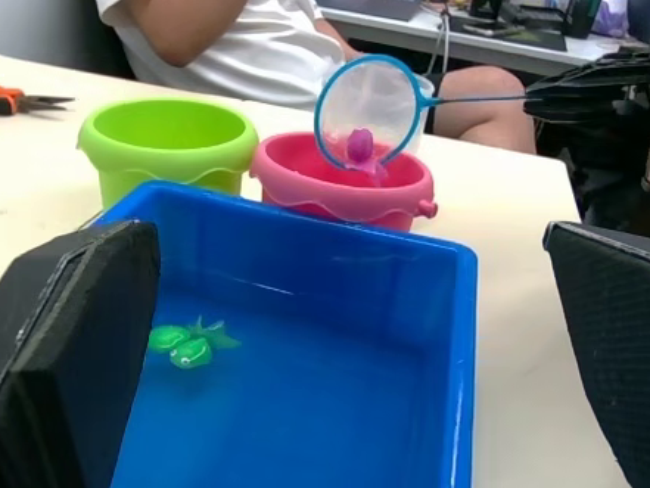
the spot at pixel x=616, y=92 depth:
37 cm
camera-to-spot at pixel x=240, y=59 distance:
88 cm
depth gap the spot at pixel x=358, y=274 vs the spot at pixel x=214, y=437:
6 cm
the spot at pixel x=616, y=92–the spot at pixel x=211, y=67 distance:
64 cm
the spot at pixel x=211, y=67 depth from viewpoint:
87 cm
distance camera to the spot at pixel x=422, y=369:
32 cm
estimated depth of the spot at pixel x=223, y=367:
30 cm
